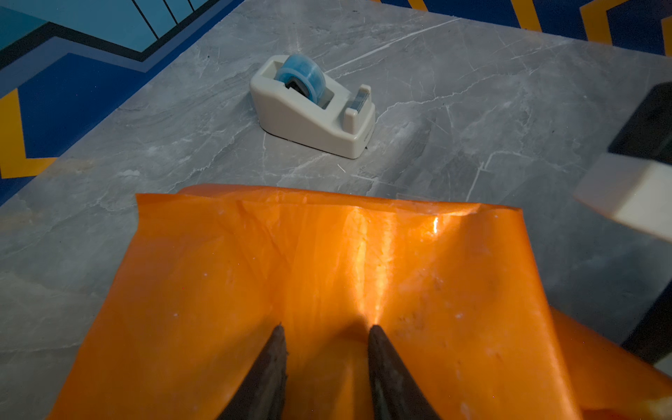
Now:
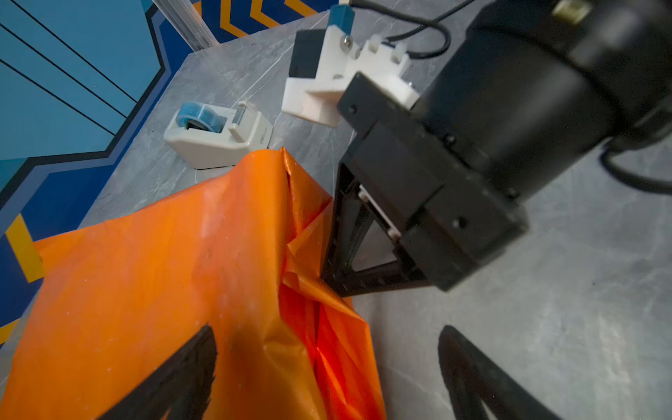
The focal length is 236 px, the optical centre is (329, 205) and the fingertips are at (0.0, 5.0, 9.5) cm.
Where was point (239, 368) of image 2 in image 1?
out of view
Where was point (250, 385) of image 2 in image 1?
out of view
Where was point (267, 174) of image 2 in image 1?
[522, 252]
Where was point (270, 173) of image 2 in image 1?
[525, 251]
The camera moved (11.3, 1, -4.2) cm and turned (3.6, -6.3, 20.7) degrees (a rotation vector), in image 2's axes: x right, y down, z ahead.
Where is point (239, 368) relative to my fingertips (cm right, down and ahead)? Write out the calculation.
Match in image 1: out of view, so can't triangulate
Depth: about 9.7 cm
Right of the camera: about -3.7 cm
Down from the camera: about 6.2 cm
Offset = (right, down, depth) - fingertips = (-3.7, 6.2, 9.7) - (0.0, 5.0, 9.5) = (-3.7, 1.2, 0.2) cm
Between the fingers? maybe
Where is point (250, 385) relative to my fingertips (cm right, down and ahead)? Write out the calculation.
Match in image 1: out of view, so can't triangulate
Depth: about 9.3 cm
Right of the camera: about -3.1 cm
Down from the camera: about 6.6 cm
Offset = (right, down, depth) - fingertips = (-3.1, 6.6, 9.3) - (0.0, 5.0, 9.5) = (-3.1, 1.6, -0.2) cm
Between the fingers? maybe
